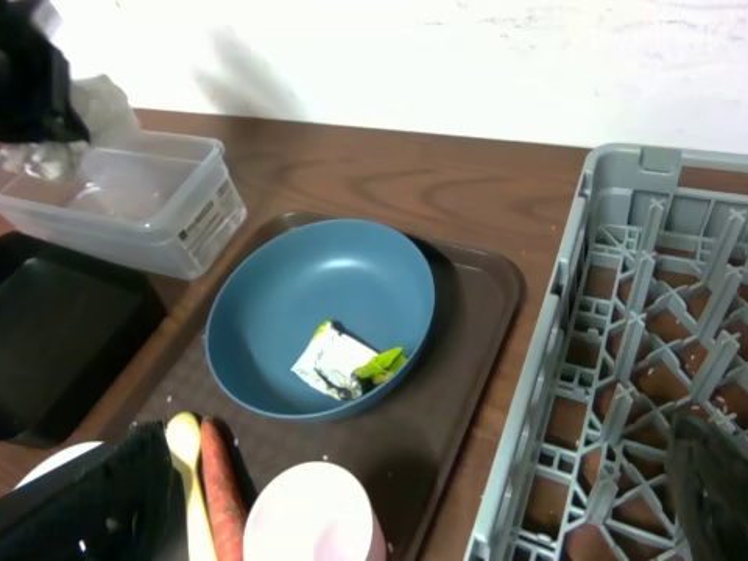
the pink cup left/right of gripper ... left
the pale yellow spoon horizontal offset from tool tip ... left 7.6 in
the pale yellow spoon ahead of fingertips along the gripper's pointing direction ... 10.4 in
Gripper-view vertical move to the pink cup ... down
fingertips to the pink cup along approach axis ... 5.2 in
